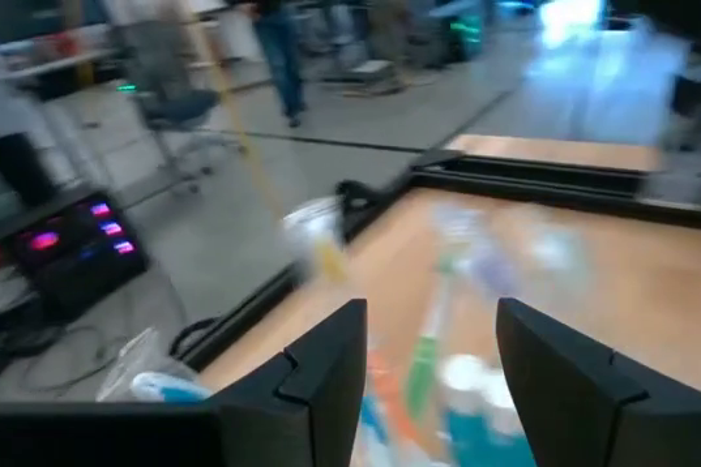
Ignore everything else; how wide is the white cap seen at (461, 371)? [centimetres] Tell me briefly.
Probably around 2.0 cm.
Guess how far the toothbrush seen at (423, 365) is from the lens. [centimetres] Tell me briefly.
Depth: 22.3 cm.
